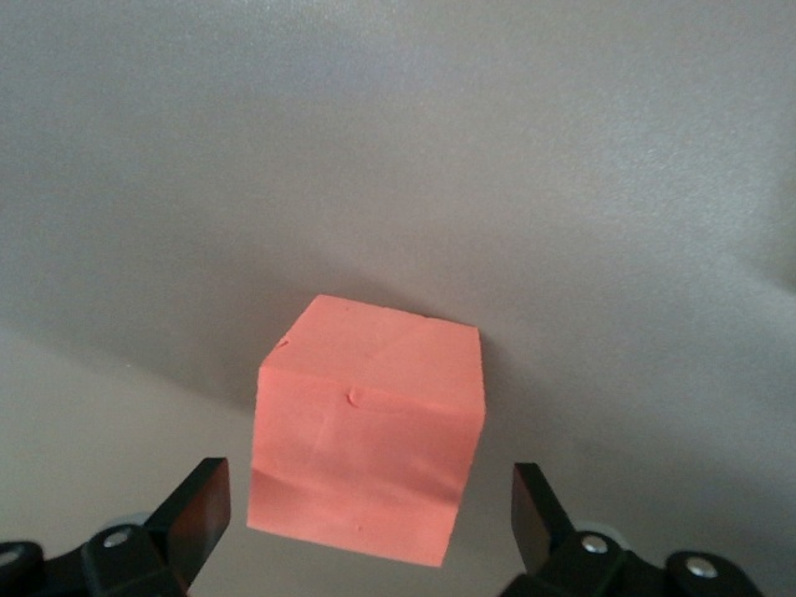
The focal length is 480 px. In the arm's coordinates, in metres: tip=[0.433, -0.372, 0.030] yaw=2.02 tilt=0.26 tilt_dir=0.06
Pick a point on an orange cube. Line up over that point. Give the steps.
Orange cube: at (367, 429)
Where the gripper would land: (371, 486)
Offset right in the picture ≈ 0.005 m
Offset up in the picture ≈ 0.041 m
Picture right, in the arm's axes = (cos(yaw), sin(yaw)) = (cos(2.02), sin(2.02)) = (-0.434, 0.901)
Picture up, in the arm's axes = (-sin(yaw), cos(yaw)) = (-0.901, -0.434)
Move = offset right · picture right + offset up · picture up = 0.005 · (-0.434, 0.901) + 0.041 · (-0.901, -0.434) = (-0.039, -0.013) m
New position = tip + move = (0.433, -0.372) + (-0.039, -0.013) = (0.394, -0.385) m
Length of the move = √((-0.039)² + (-0.013)²) = 0.041 m
Lined up before the move (within 0.02 m)? 0.041 ≥ 0.02, so no
